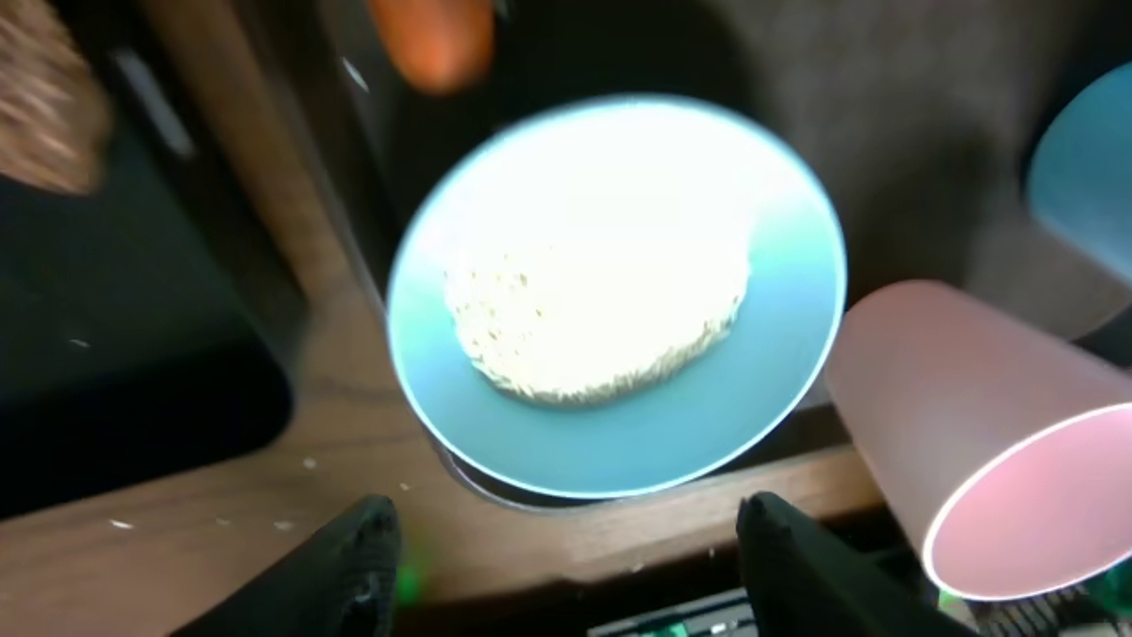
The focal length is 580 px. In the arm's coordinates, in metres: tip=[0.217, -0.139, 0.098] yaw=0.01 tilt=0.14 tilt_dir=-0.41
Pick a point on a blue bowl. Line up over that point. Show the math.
Blue bowl: pixel (609, 291)
Where the gripper would land: (528, 278)
Gap right in the picture ≈ 0.026 m
Gap up in the picture ≈ -0.006 m
Picture right, in the arm's axes = (cos(yaw), sin(yaw)) = (cos(0.01), sin(0.01)) = (1.000, 0.010)
Picture up, in the arm's axes = (-sin(yaw), cos(yaw)) = (-0.010, 1.000)
Move = gap right × picture right + gap up × picture up = 0.026 × (1.000, 0.010) + (-0.006) × (-0.010, 1.000) = (0.026, -0.006) m
Target = tip + move = (0.217, -0.139) + (0.026, -0.006) = (0.243, -0.145) m
Distance to move = √(0.026² + (-0.006)²) = 0.027 m
Lined up before moving (within 0.02 m)? 0.027 ≥ 0.02, so no
